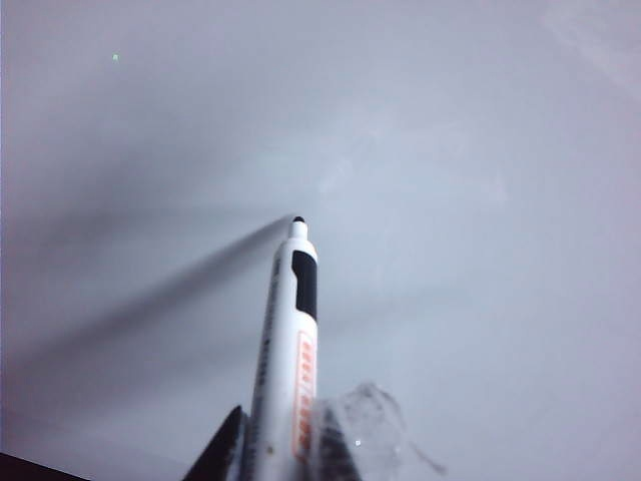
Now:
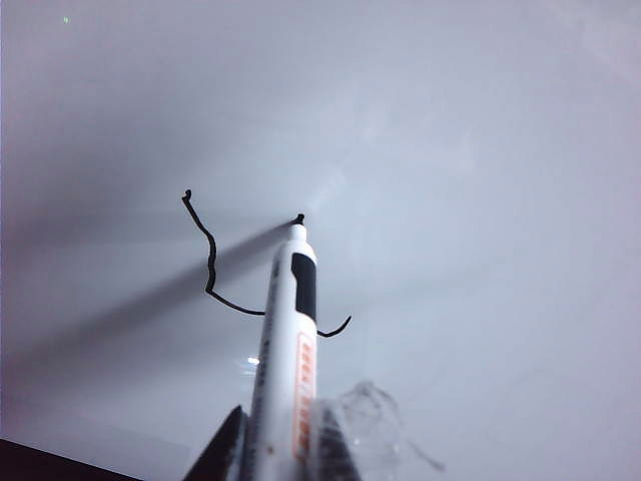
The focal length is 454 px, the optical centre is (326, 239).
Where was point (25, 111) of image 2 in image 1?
[169, 167]
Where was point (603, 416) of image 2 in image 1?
out of view
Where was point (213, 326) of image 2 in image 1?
hidden
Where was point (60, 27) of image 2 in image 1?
[219, 96]
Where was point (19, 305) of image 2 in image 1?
[121, 341]
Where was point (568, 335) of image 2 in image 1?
out of view
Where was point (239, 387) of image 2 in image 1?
hidden
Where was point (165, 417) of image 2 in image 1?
hidden
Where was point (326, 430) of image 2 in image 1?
on the gripper
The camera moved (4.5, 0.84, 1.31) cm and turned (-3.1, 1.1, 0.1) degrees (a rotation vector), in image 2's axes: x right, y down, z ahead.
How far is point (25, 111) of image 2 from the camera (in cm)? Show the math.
In image 1: (169, 167)
Lens distortion: small
Without the rotation = (169, 167) rotated by (3.1, -1.1, -0.1) degrees = (157, 141)
Disparity in x = 157 - 25 = 132 px
Pixels from centre = 157 - 326 = -169 px
Depth = (focal length × move right - pixels from centre × move ahead) / disparity = (454 × 4.5 - (-169) × 1.31) / 132 = (2043 - (-221.39)) / 132 = 2264.39 / 132 = 17.2 cm
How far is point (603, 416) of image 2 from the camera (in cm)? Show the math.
In image 1: out of view, so can't triangulate
Depth ≈ 22.3 cm
